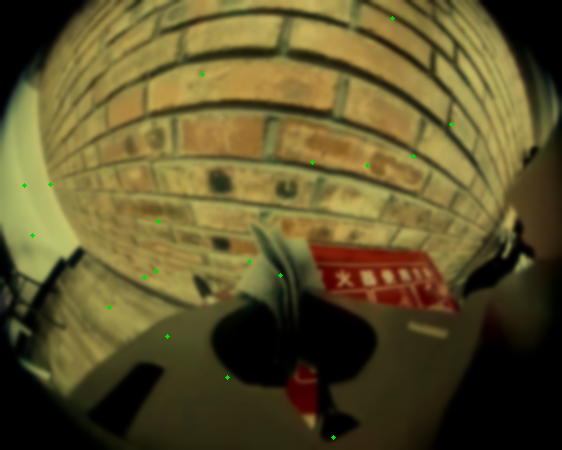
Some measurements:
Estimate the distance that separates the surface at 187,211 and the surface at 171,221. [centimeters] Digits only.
5.3
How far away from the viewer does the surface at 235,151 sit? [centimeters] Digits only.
13.8
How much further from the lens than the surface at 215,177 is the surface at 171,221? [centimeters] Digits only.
4.4
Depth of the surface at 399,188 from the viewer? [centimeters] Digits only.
15.6
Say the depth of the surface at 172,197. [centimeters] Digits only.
17.2
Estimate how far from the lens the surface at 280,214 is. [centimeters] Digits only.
18.8
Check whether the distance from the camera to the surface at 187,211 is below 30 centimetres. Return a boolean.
True
